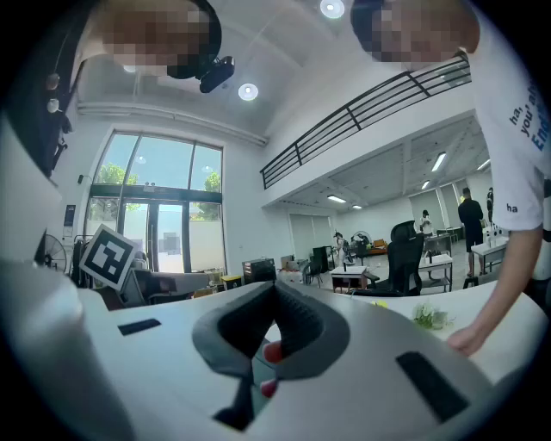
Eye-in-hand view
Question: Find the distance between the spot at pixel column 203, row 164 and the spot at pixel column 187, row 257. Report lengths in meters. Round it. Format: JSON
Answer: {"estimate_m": 2.5}

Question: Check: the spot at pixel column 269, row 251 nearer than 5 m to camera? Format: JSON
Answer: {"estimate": true}

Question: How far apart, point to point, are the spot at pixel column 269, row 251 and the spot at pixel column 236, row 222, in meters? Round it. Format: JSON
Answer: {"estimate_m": 1.2}

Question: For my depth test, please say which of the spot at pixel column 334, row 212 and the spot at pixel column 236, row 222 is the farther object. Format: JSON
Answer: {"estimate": "spot at pixel column 334, row 212"}

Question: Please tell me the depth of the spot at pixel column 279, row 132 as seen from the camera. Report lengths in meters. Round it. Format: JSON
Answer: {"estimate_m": 3.7}

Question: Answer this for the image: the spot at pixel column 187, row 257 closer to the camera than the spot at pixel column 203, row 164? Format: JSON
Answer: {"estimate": true}

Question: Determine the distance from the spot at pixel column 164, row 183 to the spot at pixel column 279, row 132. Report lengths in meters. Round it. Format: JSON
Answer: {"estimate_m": 3.6}

